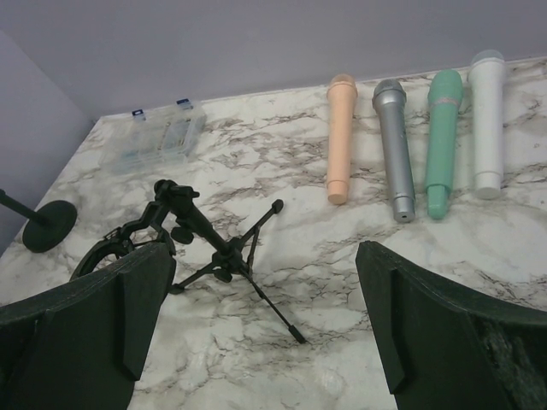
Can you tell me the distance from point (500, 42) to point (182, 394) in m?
0.645

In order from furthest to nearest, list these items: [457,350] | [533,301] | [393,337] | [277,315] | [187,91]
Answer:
1. [187,91]
2. [277,315]
3. [533,301]
4. [393,337]
5. [457,350]

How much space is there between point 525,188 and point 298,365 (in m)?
0.327

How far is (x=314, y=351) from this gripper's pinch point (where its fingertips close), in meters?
0.256

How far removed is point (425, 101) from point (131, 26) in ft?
1.766

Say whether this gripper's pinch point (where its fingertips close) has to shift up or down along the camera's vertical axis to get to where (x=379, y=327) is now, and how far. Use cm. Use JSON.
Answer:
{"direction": "down", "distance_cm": 2.4}

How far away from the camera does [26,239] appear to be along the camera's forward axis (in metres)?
0.626

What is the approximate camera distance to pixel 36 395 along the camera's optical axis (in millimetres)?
69

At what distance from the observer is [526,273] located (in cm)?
33.4

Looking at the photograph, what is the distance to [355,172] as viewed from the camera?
0.477 meters

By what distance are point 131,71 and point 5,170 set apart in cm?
33.4

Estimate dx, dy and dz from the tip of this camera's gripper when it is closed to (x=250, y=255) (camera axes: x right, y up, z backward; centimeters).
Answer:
(-2.6, -4.3, -28.2)

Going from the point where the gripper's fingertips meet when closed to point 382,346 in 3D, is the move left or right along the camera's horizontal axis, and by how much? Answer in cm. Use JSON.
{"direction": "right", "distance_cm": 4.4}

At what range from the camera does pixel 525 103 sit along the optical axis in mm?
449

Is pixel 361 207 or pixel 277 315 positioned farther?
pixel 361 207

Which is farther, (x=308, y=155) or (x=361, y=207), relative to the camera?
(x=308, y=155)

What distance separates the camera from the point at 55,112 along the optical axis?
79.1 centimetres

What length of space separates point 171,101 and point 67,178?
28.4cm

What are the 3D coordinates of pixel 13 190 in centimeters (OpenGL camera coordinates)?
(-55.9, 3.4, -70.6)

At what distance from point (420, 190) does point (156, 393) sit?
0.407 m

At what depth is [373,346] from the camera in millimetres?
344

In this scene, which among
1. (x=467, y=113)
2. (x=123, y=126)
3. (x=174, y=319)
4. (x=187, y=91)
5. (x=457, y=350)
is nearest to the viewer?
(x=457, y=350)

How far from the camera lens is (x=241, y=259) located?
1.292 ft

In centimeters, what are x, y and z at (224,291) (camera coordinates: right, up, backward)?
(-6.7, -11.1, -43.9)

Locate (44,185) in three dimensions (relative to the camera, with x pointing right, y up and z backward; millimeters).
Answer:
(-532, 48, -762)

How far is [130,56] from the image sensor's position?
67.8cm

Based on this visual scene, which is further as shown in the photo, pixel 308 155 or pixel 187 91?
pixel 187 91
